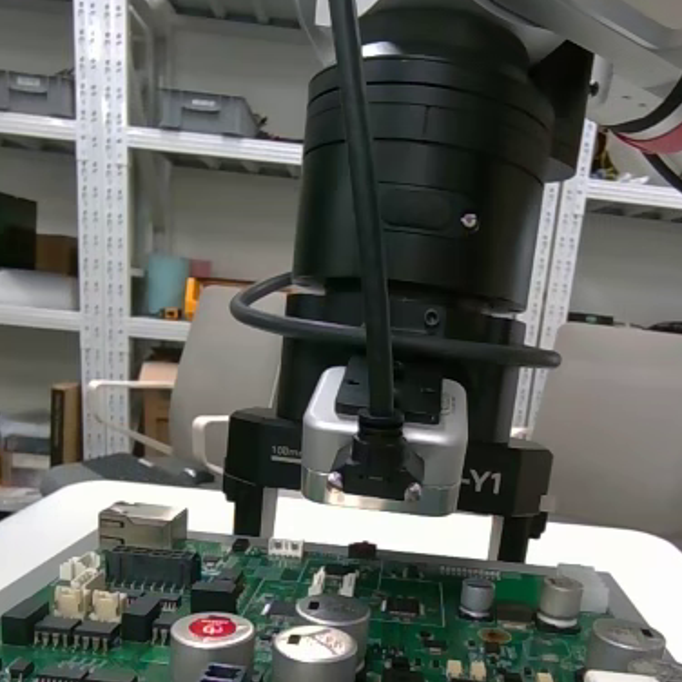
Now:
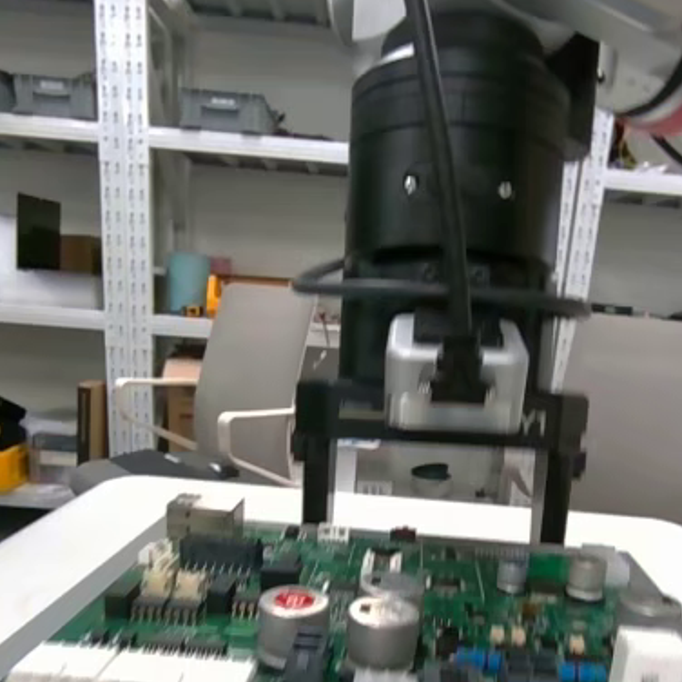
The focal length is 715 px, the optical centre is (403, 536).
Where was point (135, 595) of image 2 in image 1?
[39, 618]
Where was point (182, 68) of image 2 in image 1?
[163, 68]
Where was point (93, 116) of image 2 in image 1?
[71, 115]
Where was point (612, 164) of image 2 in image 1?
[594, 174]
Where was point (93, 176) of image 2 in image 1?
[70, 175]
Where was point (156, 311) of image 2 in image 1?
[134, 313]
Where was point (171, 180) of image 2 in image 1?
[151, 181]
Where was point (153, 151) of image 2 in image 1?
[132, 151]
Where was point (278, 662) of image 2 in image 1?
out of view
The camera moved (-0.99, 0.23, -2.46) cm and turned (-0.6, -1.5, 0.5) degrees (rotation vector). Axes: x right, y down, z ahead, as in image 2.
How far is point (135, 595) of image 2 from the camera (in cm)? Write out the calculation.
Same point in image 1: (39, 618)
Lens distortion: small
Corrected for the turn = (39, 618) rotated by (0.6, 1.5, -0.5) degrees = (63, 612)
Shift in x = 63 − 135 = -72 px
Pixels from centre = 63 − 403 = -340 px
Depth = (focal length × move right − pixels from centre × move ahead) / shift = (715 × (-0.99) − (-340) × (-2.46)) / (-72) = (-707.85 − 836.4) / (-72) = -1544.25 / (-72) = 21.4 cm
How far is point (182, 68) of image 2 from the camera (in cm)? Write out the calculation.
Same point in image 1: (163, 68)
Lens distortion: too large to triangulate
Depth by eye ≈ 249.8 cm
